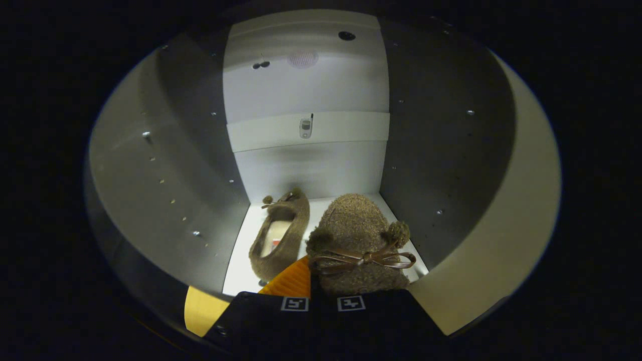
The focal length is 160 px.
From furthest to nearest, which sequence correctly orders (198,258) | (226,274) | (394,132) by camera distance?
(394,132)
(226,274)
(198,258)

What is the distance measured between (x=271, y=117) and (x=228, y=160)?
0.441 feet

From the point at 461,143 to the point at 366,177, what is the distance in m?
0.260

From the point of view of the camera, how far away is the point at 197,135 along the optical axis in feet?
0.627

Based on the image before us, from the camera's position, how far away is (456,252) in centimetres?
15.2

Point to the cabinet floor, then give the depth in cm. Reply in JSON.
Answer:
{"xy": [238, 274], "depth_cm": 22.3}

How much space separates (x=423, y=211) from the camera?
0.793ft

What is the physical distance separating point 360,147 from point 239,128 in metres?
0.262

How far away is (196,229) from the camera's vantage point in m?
0.178

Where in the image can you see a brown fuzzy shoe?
[356, 236]

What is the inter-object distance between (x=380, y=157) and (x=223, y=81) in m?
0.404

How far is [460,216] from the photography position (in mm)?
156

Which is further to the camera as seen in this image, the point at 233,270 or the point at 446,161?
the point at 233,270

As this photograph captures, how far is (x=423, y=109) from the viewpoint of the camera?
19.5 cm

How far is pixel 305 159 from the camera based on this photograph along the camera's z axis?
13.65 inches

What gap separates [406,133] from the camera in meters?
0.259

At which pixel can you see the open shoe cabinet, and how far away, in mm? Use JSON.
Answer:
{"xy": [452, 151], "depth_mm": 161}

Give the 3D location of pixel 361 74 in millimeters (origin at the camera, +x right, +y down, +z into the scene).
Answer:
(74, -259, 249)

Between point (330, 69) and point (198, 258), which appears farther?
point (330, 69)

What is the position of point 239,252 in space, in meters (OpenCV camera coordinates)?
(-0.166, 0.148, 0.266)
